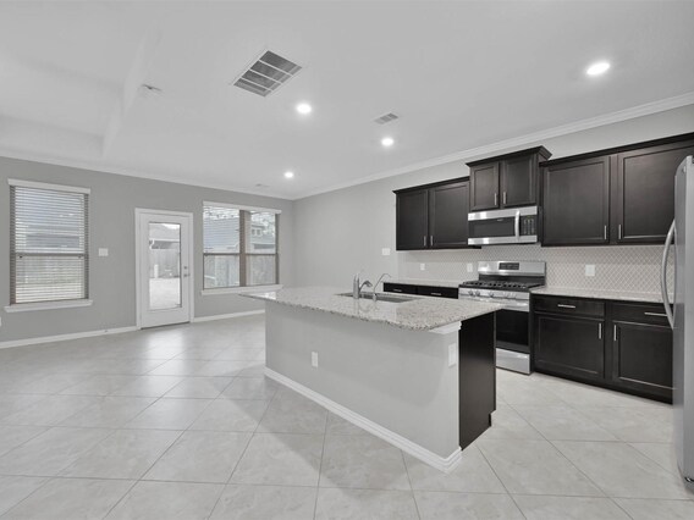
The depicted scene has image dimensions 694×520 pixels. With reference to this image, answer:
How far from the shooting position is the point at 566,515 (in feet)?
5.29

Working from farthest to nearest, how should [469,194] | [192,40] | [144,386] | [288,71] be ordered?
1. [469,194]
2. [144,386]
3. [288,71]
4. [192,40]

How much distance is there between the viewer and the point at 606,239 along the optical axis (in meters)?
3.25

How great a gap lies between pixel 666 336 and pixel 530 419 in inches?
52.8

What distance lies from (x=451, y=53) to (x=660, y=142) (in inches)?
81.9

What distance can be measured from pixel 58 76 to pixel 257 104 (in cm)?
185

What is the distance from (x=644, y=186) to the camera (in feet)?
10.0

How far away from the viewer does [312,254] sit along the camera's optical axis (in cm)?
712

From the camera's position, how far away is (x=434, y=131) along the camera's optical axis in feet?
12.7

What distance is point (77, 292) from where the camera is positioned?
4777 millimetres

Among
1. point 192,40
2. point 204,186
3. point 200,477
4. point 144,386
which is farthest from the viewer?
point 204,186

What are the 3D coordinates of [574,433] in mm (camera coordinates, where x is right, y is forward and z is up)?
(1578, 2356, -1213)

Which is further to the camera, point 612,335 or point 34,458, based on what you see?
point 612,335

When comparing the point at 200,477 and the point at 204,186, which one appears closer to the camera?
the point at 200,477

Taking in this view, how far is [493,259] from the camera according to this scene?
4325 mm

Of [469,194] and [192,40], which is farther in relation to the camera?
[469,194]

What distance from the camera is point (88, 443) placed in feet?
6.85

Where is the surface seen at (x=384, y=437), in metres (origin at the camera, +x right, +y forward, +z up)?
(0.25, 2.23, -1.21)

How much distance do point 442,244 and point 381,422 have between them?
9.28 ft

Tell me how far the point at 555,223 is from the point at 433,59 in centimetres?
219

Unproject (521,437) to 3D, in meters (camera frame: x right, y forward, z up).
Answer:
(1.19, 2.30, -1.22)

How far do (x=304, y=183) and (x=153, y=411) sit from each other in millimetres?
4742

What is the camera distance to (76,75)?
2.90 m
